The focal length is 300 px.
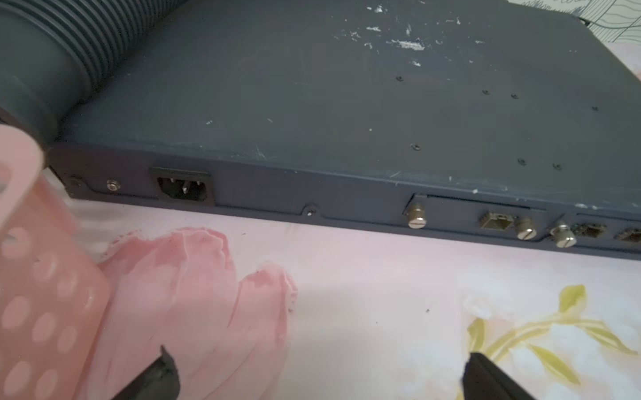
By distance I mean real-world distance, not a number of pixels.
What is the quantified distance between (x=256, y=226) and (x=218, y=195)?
0.028 meters

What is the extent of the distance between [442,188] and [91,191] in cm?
19.8

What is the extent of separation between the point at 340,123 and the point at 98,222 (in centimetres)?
15.0

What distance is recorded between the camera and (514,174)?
173 millimetres

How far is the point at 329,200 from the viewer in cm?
17.1

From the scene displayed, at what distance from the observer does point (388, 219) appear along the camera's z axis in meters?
0.181

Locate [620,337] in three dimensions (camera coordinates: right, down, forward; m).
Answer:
(0.173, 0.074, 0.169)

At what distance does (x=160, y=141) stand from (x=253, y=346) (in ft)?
0.351

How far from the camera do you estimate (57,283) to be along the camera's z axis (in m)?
0.110

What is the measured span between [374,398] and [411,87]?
18.3 centimetres

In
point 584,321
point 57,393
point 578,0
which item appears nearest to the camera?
point 57,393

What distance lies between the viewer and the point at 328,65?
216 millimetres

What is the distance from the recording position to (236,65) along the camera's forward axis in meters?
0.201

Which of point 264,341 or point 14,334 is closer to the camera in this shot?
point 14,334

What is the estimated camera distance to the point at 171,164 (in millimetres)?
155

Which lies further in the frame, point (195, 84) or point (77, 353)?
point (195, 84)

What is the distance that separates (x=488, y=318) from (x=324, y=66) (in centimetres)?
18.4

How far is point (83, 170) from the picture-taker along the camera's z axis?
161 millimetres

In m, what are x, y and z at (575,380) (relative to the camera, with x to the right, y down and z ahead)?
(0.132, 0.088, 0.152)

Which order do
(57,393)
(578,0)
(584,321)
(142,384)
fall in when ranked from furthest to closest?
(578,0) → (584,321) → (57,393) → (142,384)

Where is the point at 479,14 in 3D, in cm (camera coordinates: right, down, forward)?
(16.2, -17.7, 30.3)

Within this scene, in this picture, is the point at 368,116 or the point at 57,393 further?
the point at 368,116

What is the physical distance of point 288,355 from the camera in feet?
0.469
